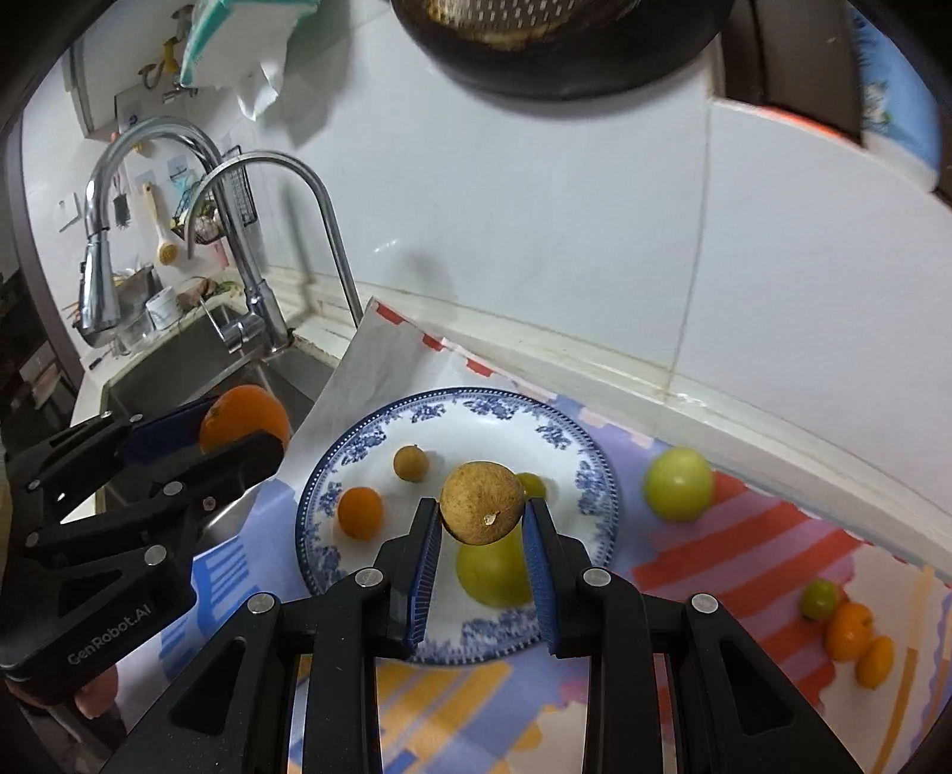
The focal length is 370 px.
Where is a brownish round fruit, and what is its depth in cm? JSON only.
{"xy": [481, 498], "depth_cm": 10.8}
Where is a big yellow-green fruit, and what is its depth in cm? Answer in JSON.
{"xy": [679, 479], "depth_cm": 19.6}
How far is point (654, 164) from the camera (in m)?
0.154
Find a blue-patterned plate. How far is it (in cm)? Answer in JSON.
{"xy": [457, 425], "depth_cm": 29.1}
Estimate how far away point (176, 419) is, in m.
0.117
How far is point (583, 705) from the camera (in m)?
0.139
